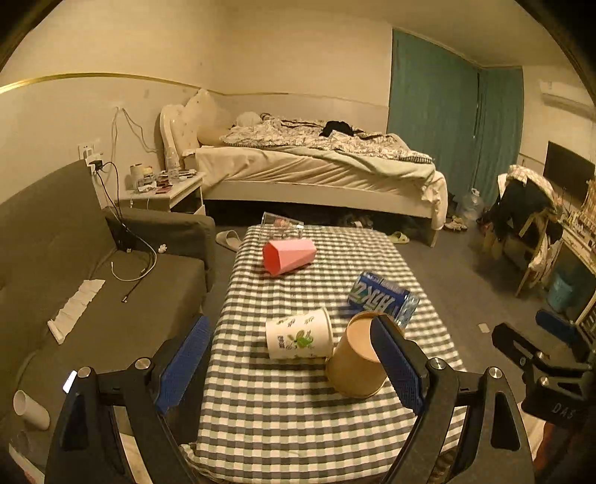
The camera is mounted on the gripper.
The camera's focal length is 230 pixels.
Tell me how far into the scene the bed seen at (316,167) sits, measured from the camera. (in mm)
1413 mm
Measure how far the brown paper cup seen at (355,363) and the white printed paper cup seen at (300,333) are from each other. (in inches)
3.1 in
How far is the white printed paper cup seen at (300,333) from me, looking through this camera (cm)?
27.0 cm
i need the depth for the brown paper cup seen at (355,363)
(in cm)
22.3 cm
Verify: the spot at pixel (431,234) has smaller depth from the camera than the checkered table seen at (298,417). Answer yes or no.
No
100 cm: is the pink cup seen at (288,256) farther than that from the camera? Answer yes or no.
No
